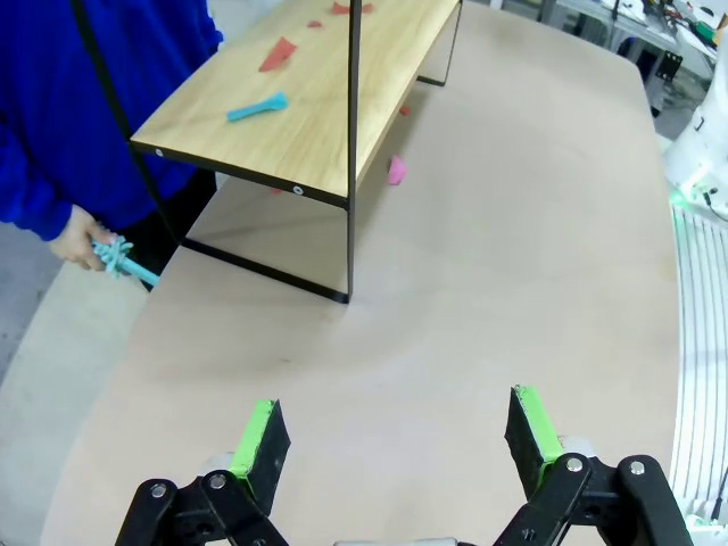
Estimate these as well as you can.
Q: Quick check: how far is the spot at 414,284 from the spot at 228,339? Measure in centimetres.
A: Roughly 19.5 cm
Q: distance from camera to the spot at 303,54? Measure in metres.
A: Roughly 0.352 m
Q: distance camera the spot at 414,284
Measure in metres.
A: Roughly 0.421 m
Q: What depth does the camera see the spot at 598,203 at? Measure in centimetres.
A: Roughly 49.3 cm
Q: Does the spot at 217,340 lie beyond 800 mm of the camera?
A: No
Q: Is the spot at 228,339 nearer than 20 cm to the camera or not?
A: No
